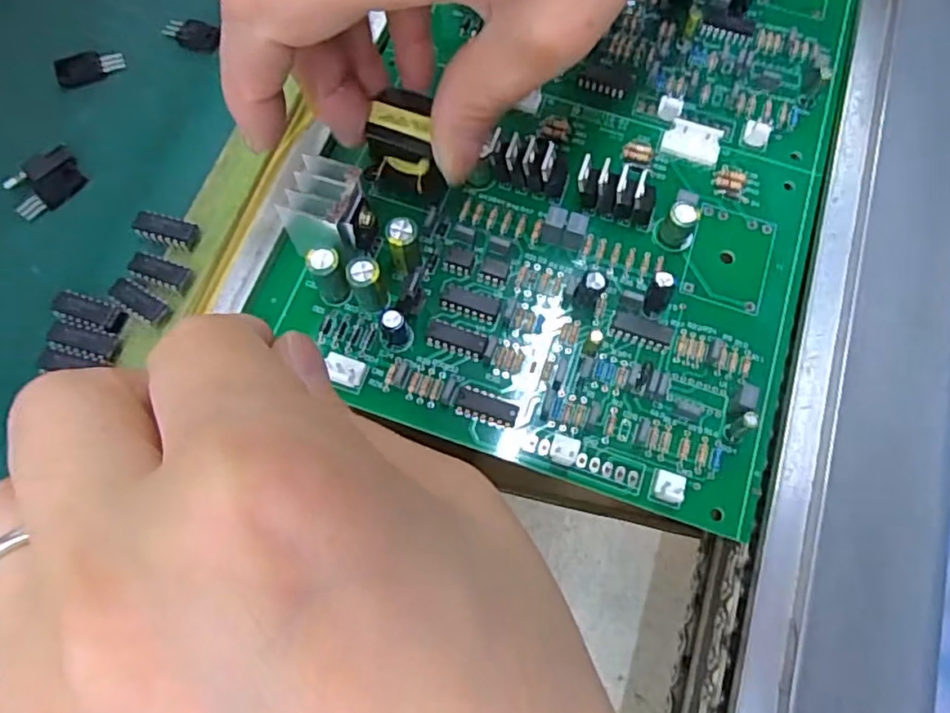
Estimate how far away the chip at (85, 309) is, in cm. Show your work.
Edge pixels: (52, 301), (126, 322)
Real span: about 2.2 cm
Span in the image = sqrt((126 - 52)^2 + (322 - 301)^2) = 77 px
Focal length: about 640 px
Depth = focal length * real span / span in the image = 640 * 2.2 / 77 = 18.3 cm
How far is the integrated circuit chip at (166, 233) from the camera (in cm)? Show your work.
Edge pixels: (133, 222), (200, 239)
Real span: about 2.1 cm
Span in the image = sqrt((200 - 133)^2 + (239 - 222)^2) = 69 px
Depth = focal length * real span / span in the image = 640 * 2.1 / 69 = 19.5 cm
